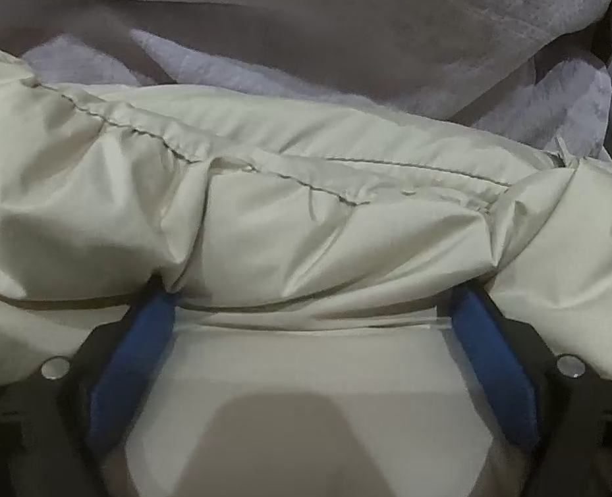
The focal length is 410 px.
* **the spot at (535, 385) depth from viewpoint:** 7.0 centimetres
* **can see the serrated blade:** N
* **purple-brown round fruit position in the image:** no purple-brown round fruit in view
